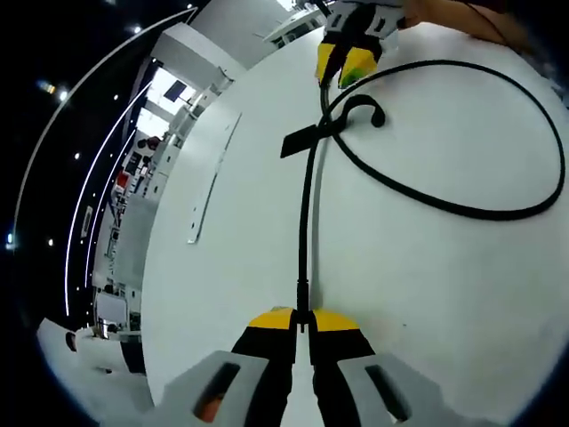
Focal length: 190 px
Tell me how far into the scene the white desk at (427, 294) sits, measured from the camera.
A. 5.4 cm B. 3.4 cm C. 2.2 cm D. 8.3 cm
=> D
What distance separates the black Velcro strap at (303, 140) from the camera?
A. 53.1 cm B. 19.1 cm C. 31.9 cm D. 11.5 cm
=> B
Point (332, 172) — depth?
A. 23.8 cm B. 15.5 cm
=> B
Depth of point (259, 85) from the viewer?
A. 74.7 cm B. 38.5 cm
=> B
